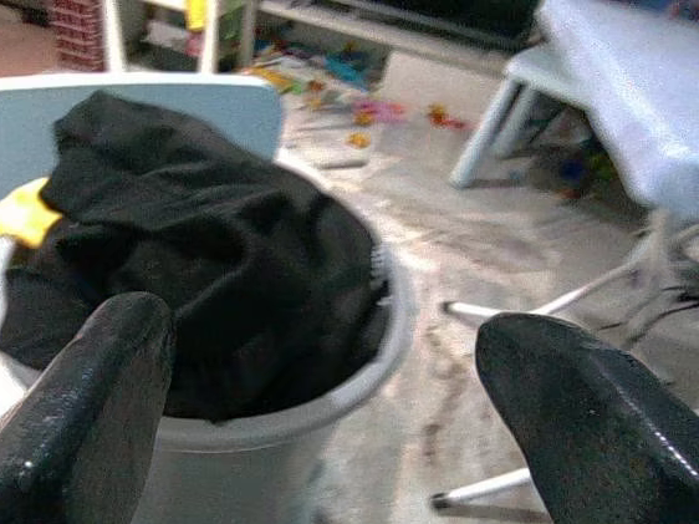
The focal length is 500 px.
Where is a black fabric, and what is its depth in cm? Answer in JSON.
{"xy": [180, 217], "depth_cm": 27.5}
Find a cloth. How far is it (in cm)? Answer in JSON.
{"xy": [20, 217], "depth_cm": 35.4}
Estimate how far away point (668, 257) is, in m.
0.882
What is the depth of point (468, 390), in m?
1.106
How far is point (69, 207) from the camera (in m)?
0.319
